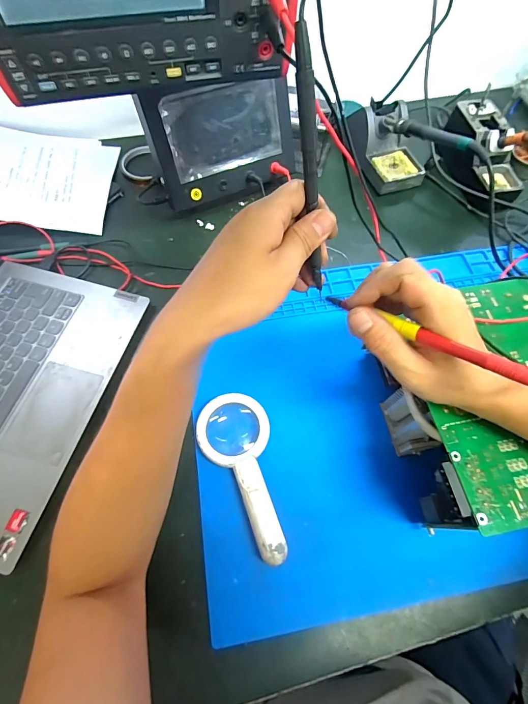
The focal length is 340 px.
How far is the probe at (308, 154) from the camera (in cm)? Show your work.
Endpoints: (301, 19), (315, 287)
Actual size ≈ 18.0 cm
Size in the image = sqrt((315 - 301)^2 + (287 - 19)^2) = 268 px
Depth = focal length * actual size / size in the image = 340 * 18.0 / 268 = 22.8 cm
